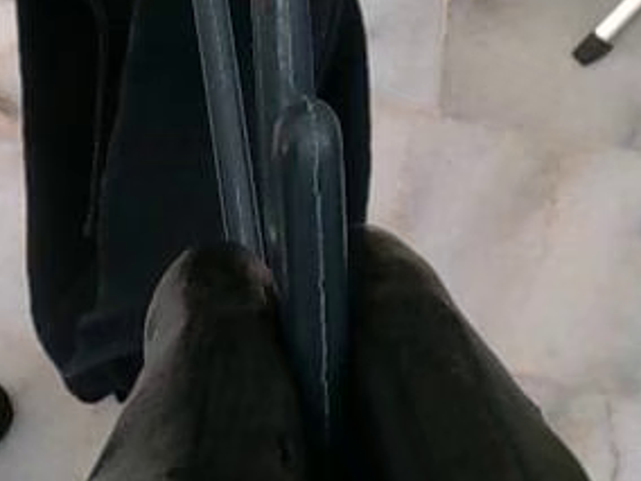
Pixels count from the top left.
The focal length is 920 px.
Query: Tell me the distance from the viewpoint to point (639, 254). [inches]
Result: Point (639, 254) sits about 36.8 in away.
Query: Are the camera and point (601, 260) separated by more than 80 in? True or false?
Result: False
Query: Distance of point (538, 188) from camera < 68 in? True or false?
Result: True
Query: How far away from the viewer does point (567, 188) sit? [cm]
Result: 96.3 cm.
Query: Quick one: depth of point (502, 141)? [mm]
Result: 982 mm.
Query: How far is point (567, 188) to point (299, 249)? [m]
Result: Roughly 0.928 m in a straight line.
